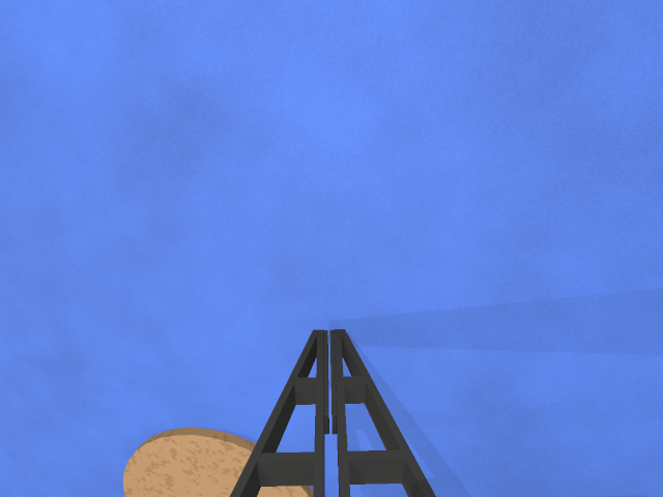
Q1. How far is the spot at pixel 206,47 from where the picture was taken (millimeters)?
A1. 108 mm, roughly.

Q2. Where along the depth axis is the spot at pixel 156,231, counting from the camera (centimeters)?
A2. The camera is 13.3 cm from the spot at pixel 156,231.

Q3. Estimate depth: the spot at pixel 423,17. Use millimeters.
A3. About 95 mm.

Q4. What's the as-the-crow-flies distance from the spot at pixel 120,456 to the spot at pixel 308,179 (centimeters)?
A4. It's about 16.8 cm.

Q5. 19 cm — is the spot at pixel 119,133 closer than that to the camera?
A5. yes

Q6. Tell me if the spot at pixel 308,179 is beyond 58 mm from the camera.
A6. yes

